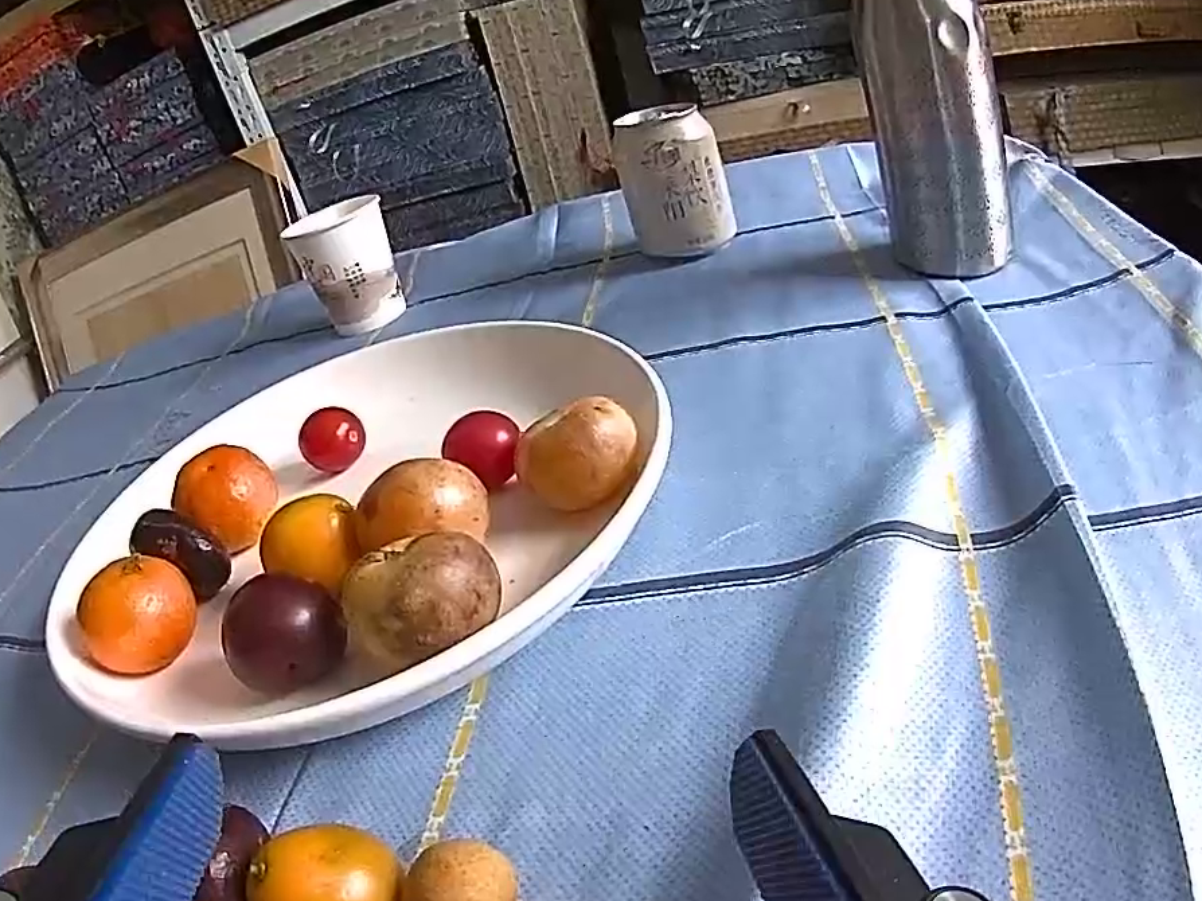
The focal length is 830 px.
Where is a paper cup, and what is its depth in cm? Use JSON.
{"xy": [347, 261], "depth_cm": 52.6}
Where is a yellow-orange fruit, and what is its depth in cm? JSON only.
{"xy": [327, 894], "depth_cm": 17.0}
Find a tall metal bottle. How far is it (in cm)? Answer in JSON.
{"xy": [932, 82], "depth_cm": 31.1}
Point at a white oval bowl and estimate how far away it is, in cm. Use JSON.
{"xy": [609, 365], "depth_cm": 32.9}
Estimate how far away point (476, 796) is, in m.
0.22
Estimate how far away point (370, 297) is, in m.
0.55
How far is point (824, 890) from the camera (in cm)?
7.9
